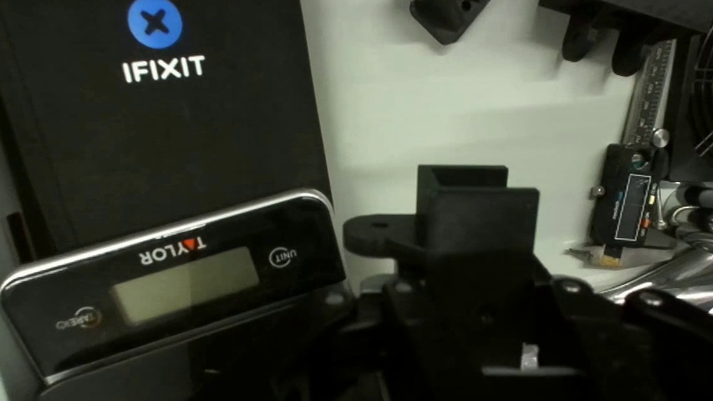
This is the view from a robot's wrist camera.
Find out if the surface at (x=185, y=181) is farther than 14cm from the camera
yep

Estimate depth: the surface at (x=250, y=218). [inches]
8.6

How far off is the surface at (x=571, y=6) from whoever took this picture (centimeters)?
23.6

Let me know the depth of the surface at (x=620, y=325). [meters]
0.100

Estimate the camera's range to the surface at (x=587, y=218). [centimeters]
28.2

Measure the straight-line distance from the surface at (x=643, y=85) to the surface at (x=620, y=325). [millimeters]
215

